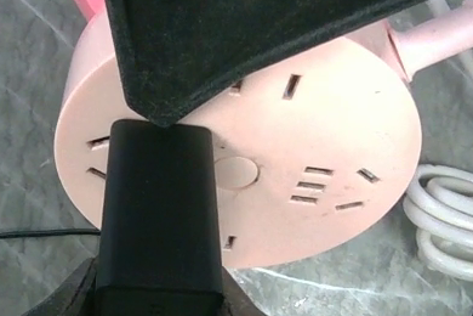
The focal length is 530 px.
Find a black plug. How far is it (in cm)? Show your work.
Location: (157, 238)
Opposite edges: (99, 241), (220, 253)
Span in the image = sqrt((220 - 99)**2 + (253 - 241)**2) = 122 px
Physical span ~ 2.5 cm
Distance = focal length * physical span / span in the image = 530 * 2.5 / 122 = 10.9 cm
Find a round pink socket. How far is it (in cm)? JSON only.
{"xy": [300, 147], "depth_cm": 13.2}
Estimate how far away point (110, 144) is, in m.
0.125
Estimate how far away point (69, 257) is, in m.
0.282
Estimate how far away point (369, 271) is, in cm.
27.8
